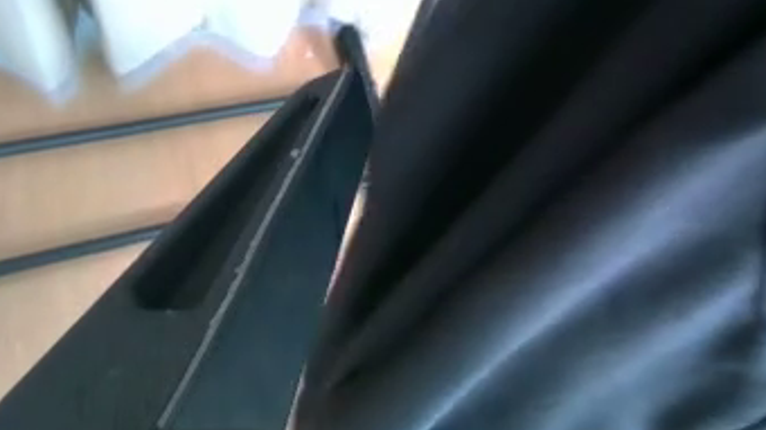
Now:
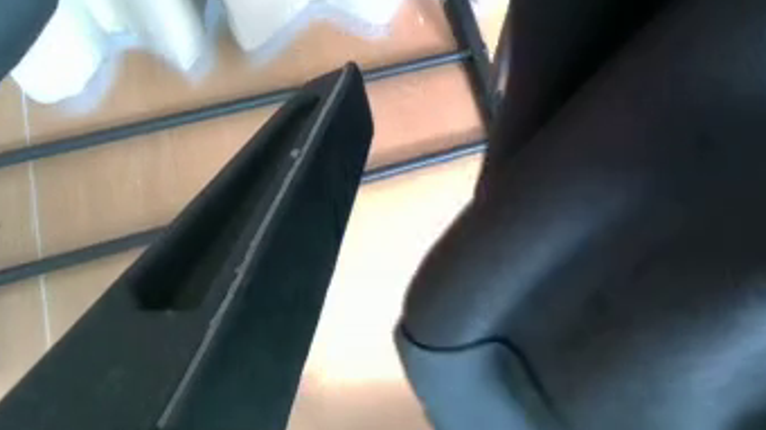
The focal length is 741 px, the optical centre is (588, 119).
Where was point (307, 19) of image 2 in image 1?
[187, 45]
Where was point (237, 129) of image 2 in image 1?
[107, 154]
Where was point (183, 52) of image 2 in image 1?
[47, 73]
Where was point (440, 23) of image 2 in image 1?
[329, 58]
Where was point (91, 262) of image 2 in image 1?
out of view
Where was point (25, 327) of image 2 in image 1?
out of view
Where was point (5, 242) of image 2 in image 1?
out of view
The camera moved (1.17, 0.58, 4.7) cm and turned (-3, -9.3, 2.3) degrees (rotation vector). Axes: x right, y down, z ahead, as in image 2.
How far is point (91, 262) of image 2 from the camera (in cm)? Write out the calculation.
Same point in image 1: out of view, so can't triangulate
Depth by eye ~ 101.3 cm
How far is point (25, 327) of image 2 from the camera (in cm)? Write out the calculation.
Same point in image 1: out of view, so can't triangulate
Depth by eye ~ 96.1 cm
